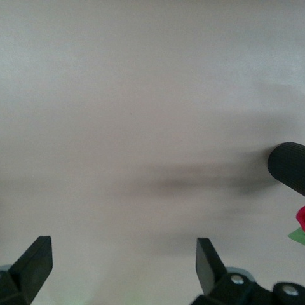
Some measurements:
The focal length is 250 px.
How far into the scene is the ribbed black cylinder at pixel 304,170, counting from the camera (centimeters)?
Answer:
Maybe 46.0 cm.
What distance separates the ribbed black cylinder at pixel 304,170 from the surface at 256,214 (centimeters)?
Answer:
Approximately 20.8 cm.
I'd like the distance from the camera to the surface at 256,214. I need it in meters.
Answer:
It's roughly 0.627 m from the lens.
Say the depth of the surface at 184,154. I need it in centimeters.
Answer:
Roughly 57.8 cm from the viewpoint.
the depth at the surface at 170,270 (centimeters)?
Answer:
65.1 cm or so.
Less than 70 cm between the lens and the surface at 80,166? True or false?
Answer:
True
